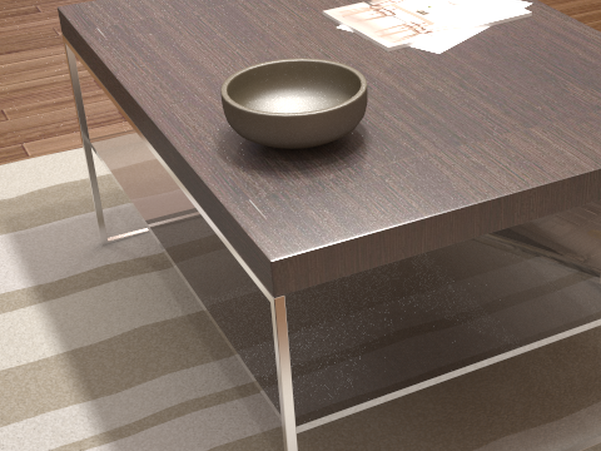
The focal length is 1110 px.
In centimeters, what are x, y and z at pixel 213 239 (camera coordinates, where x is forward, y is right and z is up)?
(204, -16, -3)

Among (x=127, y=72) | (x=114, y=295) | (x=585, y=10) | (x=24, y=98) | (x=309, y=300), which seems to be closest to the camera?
(x=309, y=300)

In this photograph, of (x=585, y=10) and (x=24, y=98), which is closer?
(x=24, y=98)

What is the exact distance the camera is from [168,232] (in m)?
2.07

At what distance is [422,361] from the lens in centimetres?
168

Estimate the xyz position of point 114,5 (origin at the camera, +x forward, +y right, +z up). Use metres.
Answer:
(2.29, -0.37, 0.44)

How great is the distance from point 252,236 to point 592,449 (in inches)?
30.7

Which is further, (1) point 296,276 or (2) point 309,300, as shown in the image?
(2) point 309,300

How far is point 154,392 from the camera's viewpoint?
2.09 meters

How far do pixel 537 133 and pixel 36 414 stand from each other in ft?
3.39

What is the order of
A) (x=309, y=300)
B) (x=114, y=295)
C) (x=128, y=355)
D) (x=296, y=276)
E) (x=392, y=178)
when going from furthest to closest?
(x=114, y=295) → (x=128, y=355) → (x=309, y=300) → (x=392, y=178) → (x=296, y=276)

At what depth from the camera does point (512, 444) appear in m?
1.89

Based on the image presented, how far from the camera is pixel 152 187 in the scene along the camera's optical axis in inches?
87.8

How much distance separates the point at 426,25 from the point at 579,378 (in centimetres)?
73

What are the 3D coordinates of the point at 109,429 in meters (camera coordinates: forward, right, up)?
(2.01, -0.34, -0.36)

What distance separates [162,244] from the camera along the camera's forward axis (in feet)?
6.68

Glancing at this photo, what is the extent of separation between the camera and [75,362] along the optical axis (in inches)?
86.3

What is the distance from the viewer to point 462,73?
1906 millimetres

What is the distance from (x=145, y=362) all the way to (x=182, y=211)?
0.99 ft

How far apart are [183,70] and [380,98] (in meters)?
0.37

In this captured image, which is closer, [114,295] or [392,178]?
[392,178]

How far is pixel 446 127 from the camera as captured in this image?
67.8 inches

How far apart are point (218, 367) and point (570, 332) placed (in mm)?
721
